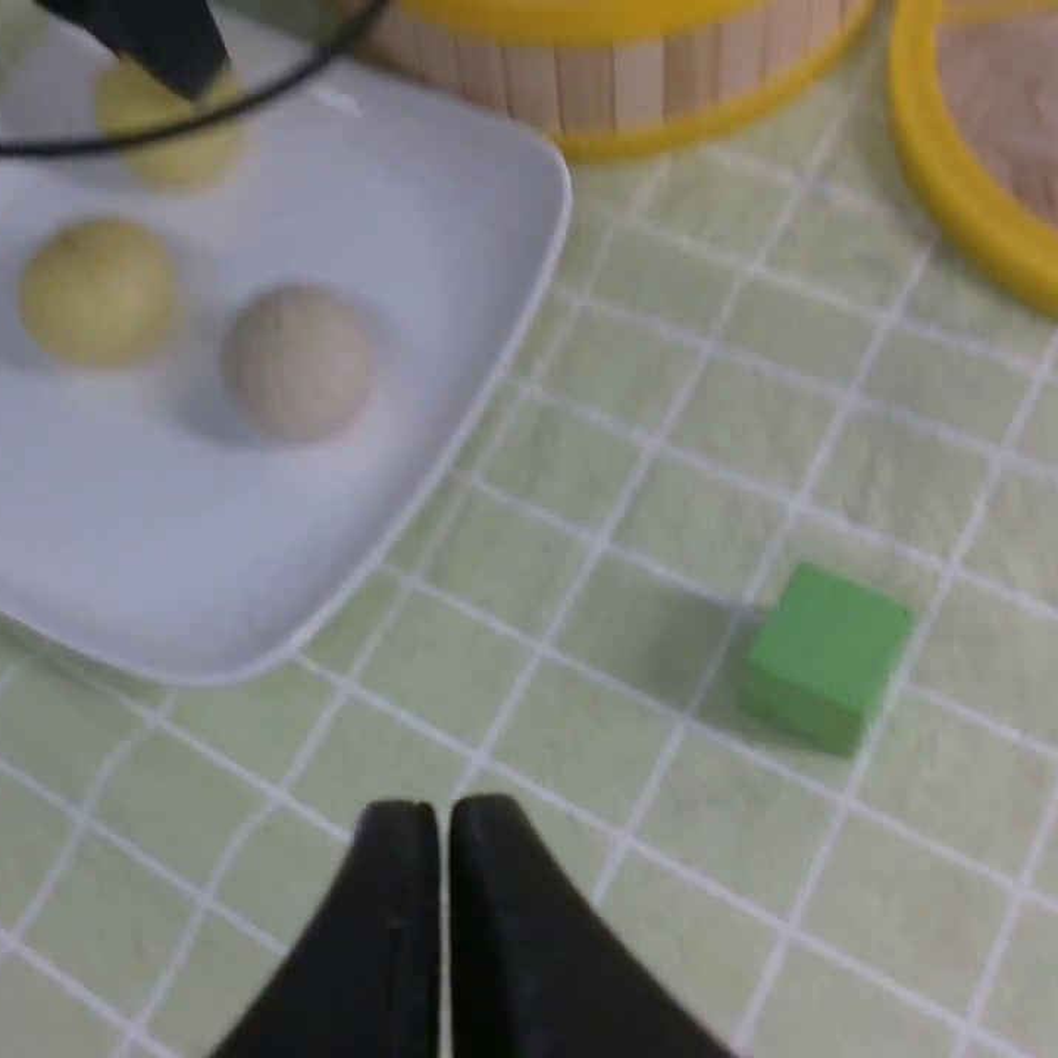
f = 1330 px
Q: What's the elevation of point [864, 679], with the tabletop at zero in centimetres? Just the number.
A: 3.4
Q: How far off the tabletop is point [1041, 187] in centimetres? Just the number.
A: 1.8
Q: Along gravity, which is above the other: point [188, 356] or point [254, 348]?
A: point [254, 348]
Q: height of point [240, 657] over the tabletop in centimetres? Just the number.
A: 1.9
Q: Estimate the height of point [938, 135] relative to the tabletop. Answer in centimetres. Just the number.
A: 1.6
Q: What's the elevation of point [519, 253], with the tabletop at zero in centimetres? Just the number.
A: 1.6
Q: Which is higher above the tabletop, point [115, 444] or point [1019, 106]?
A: point [1019, 106]
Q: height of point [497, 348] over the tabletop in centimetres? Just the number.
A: 1.7
